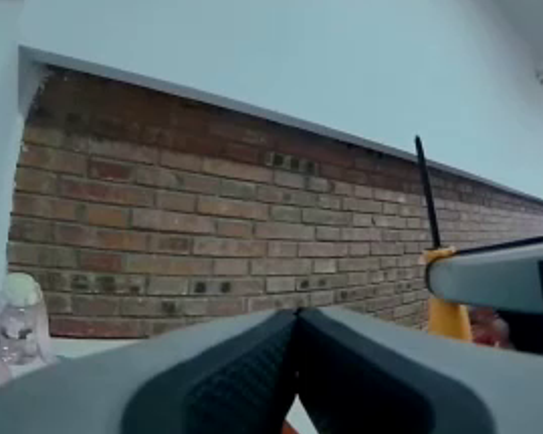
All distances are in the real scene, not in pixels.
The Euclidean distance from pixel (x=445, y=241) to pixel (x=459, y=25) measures 131 centimeters.
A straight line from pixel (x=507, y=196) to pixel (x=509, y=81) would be 95 centimeters long.
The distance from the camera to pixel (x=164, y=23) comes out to 63 centimeters.
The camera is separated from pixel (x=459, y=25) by 140 centimeters.
